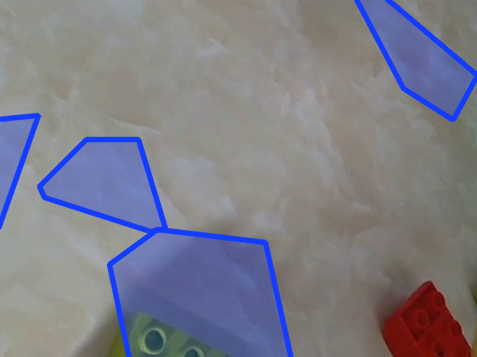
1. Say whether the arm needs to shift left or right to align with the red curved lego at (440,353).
Right.
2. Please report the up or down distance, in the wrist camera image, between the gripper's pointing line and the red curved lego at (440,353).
0.119m down.
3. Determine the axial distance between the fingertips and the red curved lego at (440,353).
~0.100m.
